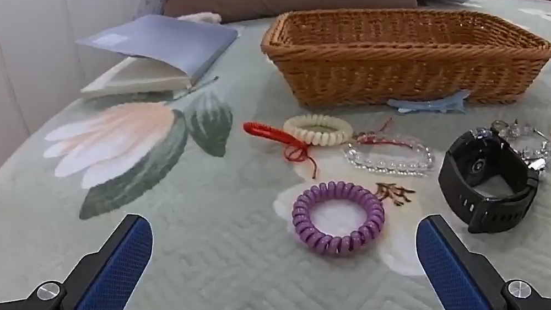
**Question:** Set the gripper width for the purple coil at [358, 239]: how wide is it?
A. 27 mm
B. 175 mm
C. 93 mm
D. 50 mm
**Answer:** D

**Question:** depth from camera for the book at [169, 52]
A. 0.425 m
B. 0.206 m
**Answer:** A

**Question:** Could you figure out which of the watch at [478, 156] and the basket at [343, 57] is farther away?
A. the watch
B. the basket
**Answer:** B

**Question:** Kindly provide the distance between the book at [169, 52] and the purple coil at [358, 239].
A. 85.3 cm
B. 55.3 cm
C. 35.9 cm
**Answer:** C

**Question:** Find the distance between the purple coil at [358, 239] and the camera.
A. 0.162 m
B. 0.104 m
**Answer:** A

